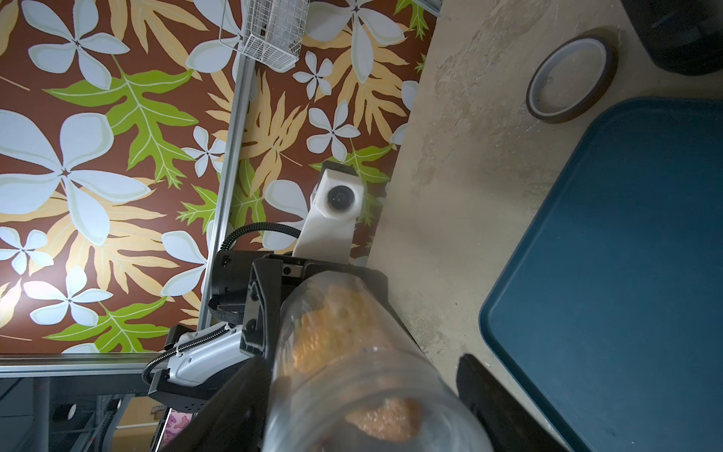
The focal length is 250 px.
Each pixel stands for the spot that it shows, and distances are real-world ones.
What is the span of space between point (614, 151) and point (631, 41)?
11.3 centimetres

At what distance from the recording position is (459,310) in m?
0.42

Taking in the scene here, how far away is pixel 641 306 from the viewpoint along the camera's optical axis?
229 mm

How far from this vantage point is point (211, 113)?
22.30 inches

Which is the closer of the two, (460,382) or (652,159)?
(460,382)

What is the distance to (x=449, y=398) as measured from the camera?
0.07 meters

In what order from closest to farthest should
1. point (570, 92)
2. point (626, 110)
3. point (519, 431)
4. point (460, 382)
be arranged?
point (519, 431) → point (460, 382) → point (626, 110) → point (570, 92)

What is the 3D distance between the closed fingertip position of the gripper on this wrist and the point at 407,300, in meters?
0.48

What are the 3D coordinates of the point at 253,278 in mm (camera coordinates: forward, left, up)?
(186, 78, -37)

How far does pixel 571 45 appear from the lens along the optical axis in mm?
313

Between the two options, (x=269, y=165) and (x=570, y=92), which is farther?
(x=269, y=165)

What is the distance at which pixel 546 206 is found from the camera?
0.31 meters

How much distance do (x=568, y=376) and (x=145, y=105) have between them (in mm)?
808

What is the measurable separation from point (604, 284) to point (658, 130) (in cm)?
14.4

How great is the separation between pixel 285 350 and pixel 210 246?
0.62m

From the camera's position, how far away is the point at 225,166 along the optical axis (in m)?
0.58

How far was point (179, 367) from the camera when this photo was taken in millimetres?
347

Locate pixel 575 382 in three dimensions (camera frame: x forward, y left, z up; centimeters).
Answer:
(26.4, -22.6, -15.3)

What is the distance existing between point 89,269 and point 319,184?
69.8 cm

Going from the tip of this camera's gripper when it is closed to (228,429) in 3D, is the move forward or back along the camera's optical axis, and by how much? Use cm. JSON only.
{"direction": "back", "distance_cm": 2.6}

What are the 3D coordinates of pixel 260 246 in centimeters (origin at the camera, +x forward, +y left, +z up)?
(69.1, 27.0, -5.5)

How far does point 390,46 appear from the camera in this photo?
665 mm

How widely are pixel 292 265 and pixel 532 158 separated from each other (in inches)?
13.55

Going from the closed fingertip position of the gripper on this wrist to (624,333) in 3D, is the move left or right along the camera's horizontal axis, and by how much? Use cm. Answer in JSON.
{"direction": "right", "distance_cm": 24.7}

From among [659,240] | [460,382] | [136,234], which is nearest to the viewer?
[460,382]

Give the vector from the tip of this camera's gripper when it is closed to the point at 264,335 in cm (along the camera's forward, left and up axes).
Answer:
(4.5, 5.3, -0.6)

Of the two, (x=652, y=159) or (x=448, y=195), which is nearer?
(x=652, y=159)
